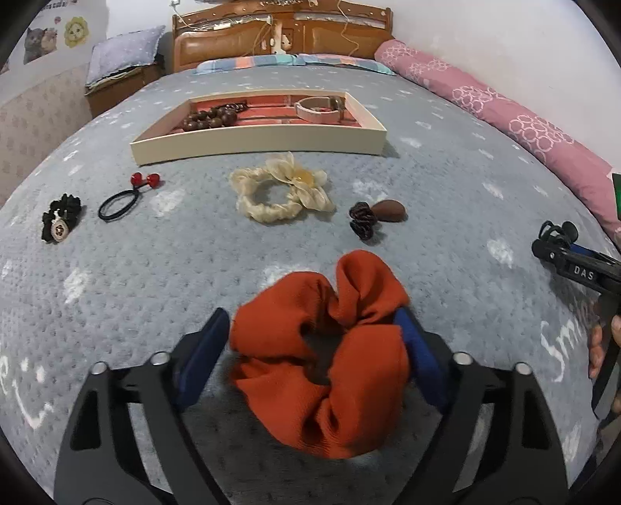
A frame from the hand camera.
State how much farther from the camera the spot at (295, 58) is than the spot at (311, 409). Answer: 1087 millimetres more distance.
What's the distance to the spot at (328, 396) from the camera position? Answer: Close to 74 millimetres.
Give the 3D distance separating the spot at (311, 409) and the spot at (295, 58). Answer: They're about 1644 millimetres apart.
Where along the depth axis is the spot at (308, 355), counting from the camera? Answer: I'd estimate 84 millimetres.
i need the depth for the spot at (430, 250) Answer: The depth is 174 millimetres.
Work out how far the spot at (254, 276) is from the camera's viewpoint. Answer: About 150 millimetres.
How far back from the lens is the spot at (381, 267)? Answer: 119 millimetres from the camera.
